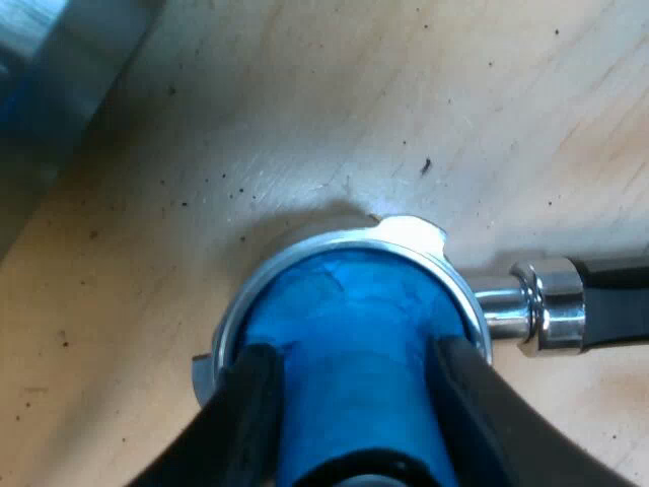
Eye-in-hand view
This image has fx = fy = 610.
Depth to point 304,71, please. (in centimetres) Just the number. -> 13.8
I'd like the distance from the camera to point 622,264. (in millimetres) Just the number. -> 137
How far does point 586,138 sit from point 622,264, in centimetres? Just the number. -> 3.4
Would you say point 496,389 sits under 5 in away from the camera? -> yes
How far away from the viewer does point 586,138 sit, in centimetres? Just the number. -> 15.2
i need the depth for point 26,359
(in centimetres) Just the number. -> 14.1
